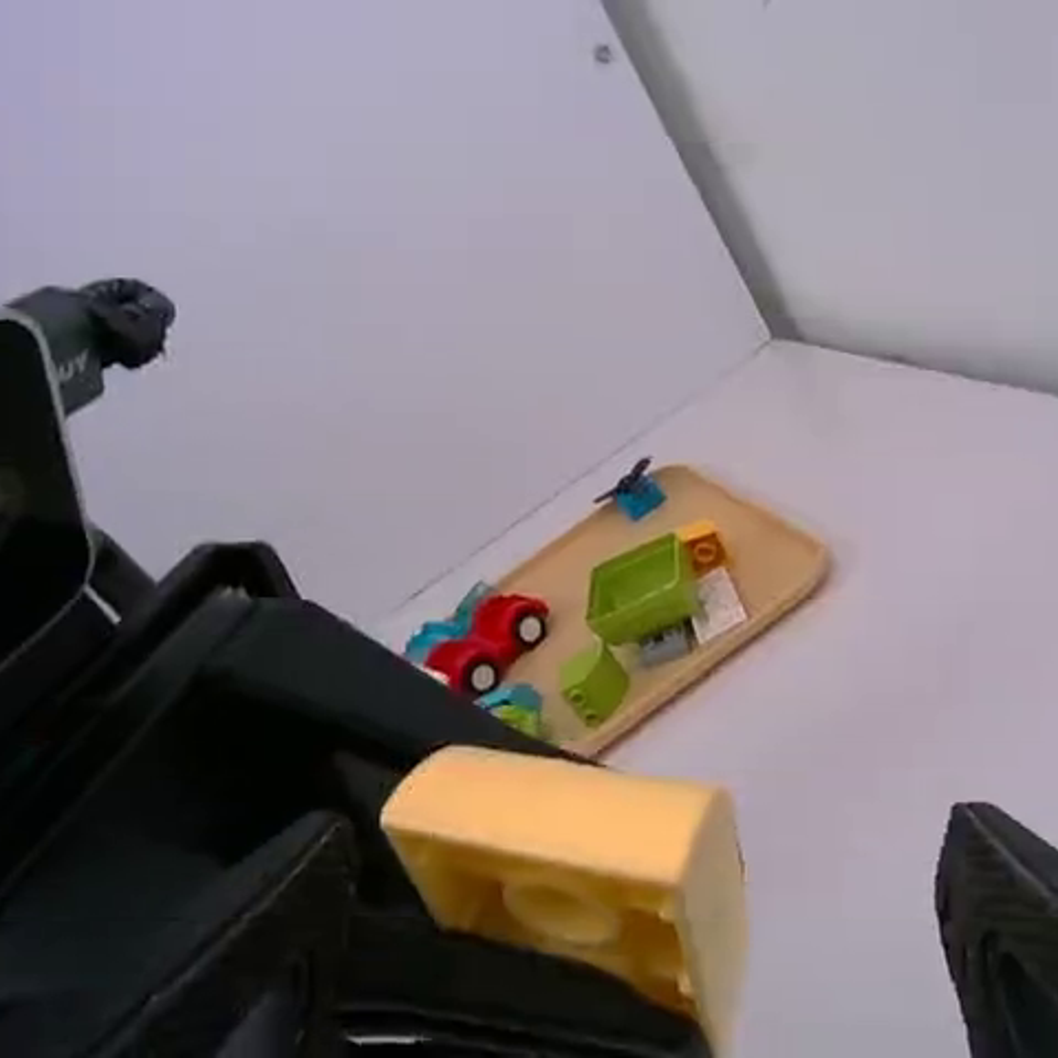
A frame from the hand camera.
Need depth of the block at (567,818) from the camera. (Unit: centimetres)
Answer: The depth is 8.6 cm.
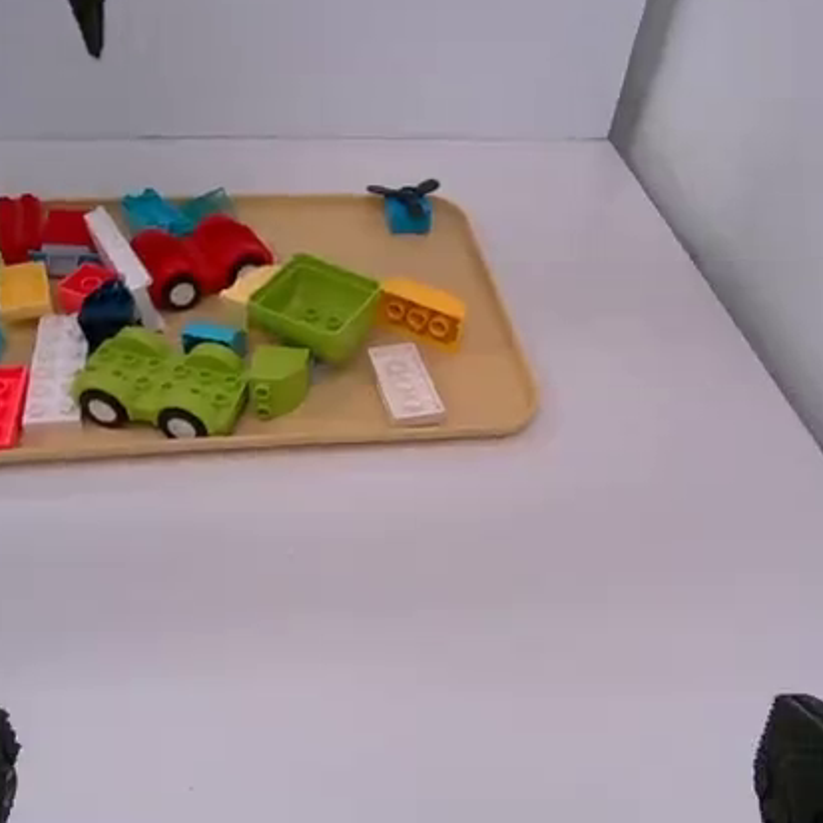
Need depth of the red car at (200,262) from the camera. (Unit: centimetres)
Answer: The depth is 53.0 cm.
